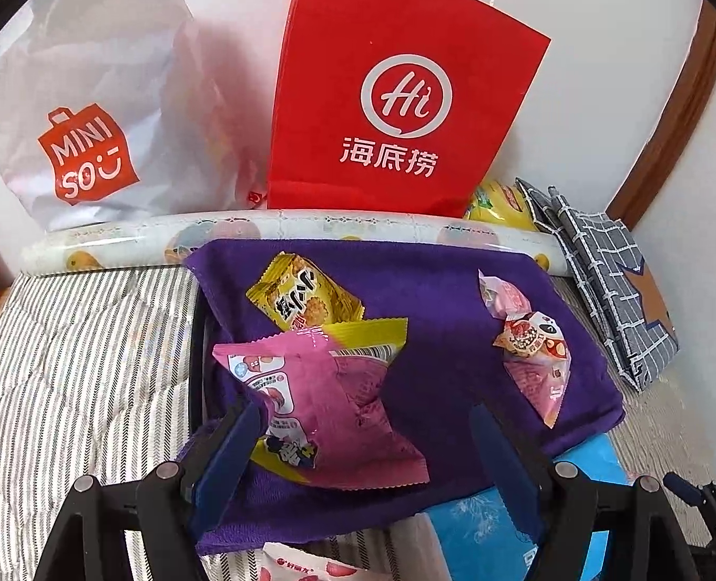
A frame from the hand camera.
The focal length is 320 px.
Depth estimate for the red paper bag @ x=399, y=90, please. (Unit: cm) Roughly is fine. It's roughly 24 cm from the lens.
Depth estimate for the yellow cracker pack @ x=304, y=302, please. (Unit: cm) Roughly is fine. It's roughly 20 cm from the lens.
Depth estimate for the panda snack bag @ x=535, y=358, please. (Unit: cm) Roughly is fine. It's roughly 21 cm from the lens.
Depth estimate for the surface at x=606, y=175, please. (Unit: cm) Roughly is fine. It's roughly 47 cm from the lens.
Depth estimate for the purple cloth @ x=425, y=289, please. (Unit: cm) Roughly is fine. It's roughly 29 cm from the lens.
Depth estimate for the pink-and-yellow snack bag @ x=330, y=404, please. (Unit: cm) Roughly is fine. It's roughly 14 cm from the lens.
